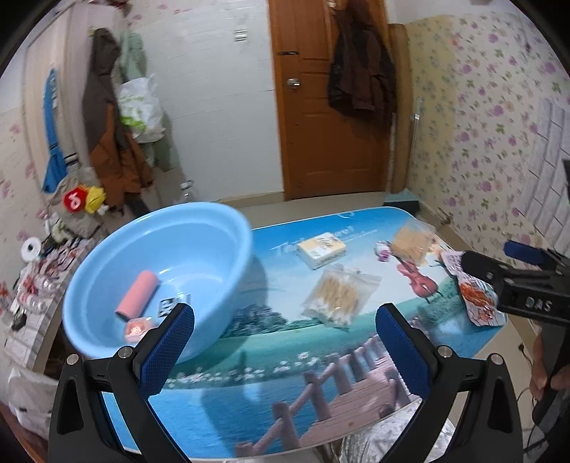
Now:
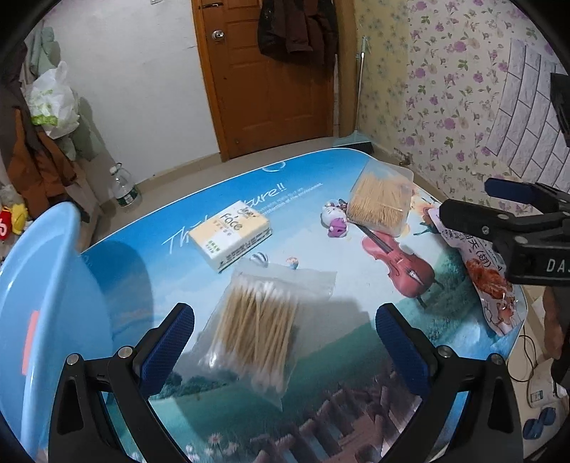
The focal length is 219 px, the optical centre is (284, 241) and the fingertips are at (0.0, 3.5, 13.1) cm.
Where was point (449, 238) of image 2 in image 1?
[452, 270]
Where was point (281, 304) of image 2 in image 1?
[351, 287]
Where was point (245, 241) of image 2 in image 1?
[332, 254]
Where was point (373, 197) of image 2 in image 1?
[407, 241]
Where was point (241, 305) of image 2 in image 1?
[331, 284]
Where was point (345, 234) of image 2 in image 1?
[387, 260]
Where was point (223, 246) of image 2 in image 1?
[321, 254]
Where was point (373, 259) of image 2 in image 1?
[402, 275]
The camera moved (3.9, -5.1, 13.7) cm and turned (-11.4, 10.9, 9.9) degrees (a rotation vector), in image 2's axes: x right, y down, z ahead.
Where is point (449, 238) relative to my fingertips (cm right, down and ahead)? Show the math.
Match in image 1: (452, 270)
Lens distortion: too large to triangulate
Depth ≈ 17.6 cm
Right of the camera ≈ 16.6 cm
Down from the camera ≈ -0.3 cm
Offset = (right, down, depth) - fingertips = (16.6, -0.3, 17.6) - (0.0, 3.5, 13.1) = (16.6, -3.8, 4.5) cm
Would the fingertips close on that exact spot? no
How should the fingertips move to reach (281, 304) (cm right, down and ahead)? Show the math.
Match in image 1: (351, 287)
Lens distortion: small
Corrected for the turn = (351, 287) rotated by (11.4, -10.9, -9.9) degrees = (310, 234)
Parallax in y = 234 - 304 = -70 px
Pixels from centre = 234 - 241 = -7 px
Depth = (focal length × move down - pixels from centre × move ahead) / parallax = (219 × (-5.1) - (-7) × 13.7) / (-70) = (-1116.9 - (-95.9)) / (-70) = -1021 / (-70) = 14.6 cm
Right of the camera = (x - centre x) × depth / focal length = (281 - 284) × 14.6 / 219 = -0.2 cm
Down from the camera = (y - centre y) × depth / focal length = (304 - 241) × 14.6 / 219 = 4.2 cm
Offset = (right, down, depth) - fingertips = (-0.2, 4.2, 14.6) - (0.0, 3.5, 13.1) = (-0.2, 0.7, 1.5) cm
Would the fingertips close on that exact spot? maybe
